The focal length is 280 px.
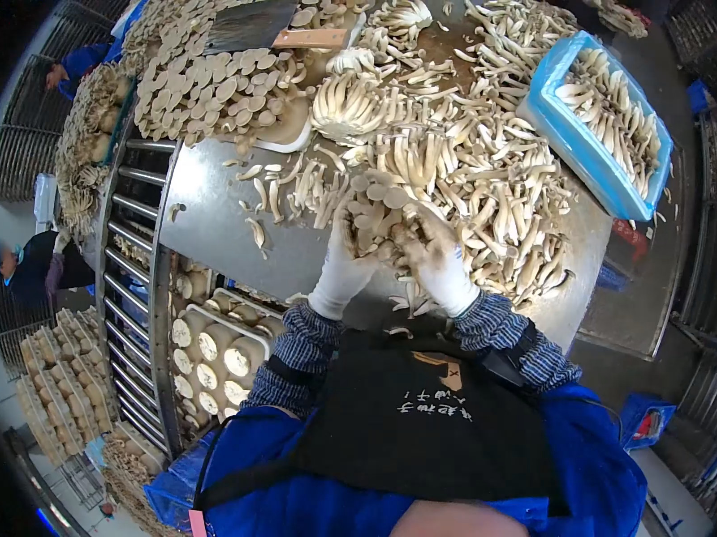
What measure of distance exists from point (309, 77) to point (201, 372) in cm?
102.3

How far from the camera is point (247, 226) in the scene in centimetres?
66.7

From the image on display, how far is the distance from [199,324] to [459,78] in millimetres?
1161

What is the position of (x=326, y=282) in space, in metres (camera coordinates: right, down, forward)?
(-0.044, 0.019, 0.378)

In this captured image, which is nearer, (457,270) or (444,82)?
(457,270)

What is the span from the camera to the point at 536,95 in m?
0.37

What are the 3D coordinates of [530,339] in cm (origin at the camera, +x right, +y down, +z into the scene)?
(23.9, 10.2, 32.1)

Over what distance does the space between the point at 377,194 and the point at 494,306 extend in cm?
21.1

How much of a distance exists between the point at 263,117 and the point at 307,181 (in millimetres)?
245

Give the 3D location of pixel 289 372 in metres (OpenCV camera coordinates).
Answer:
(-0.106, 0.156, 0.384)

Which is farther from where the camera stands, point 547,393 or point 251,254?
point 251,254

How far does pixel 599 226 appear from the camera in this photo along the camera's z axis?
50.1 cm

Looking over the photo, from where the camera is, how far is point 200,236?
709 mm

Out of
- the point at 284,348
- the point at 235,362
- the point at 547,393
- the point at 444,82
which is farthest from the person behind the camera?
the point at 235,362

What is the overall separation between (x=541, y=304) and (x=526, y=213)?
0.855 ft

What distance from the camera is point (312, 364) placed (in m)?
0.39

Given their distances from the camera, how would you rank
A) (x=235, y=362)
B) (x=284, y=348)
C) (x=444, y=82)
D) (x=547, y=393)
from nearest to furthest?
(x=547, y=393)
(x=284, y=348)
(x=444, y=82)
(x=235, y=362)

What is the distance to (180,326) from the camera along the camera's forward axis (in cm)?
88.2

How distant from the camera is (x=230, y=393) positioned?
0.85 metres

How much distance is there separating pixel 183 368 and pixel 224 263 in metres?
0.58

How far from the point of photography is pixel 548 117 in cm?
38.3

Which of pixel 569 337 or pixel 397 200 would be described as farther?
pixel 569 337

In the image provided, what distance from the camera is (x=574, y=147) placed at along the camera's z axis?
0.40m
